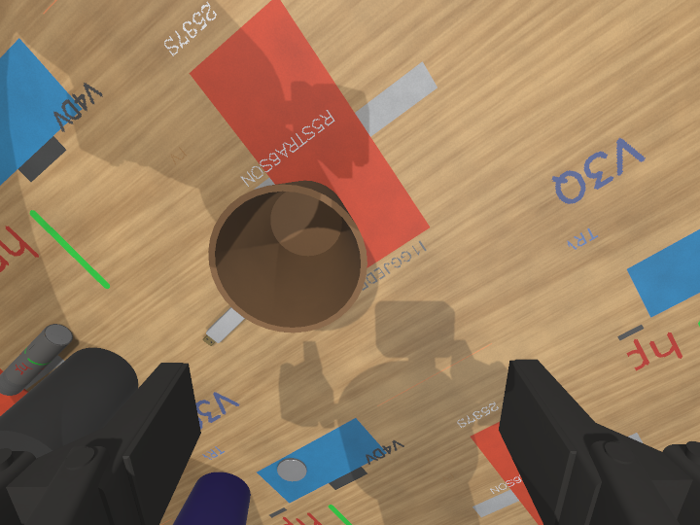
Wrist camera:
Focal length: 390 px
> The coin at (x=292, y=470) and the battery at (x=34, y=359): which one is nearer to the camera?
the battery
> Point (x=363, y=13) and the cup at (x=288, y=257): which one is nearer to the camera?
point (x=363, y=13)
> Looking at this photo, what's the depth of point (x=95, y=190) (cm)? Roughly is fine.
approximately 25 cm
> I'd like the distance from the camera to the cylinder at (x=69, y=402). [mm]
approximately 242 mm
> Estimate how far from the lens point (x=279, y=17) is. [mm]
approximately 211 mm
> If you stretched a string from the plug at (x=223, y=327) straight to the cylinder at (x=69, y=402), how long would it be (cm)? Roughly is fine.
approximately 10 cm
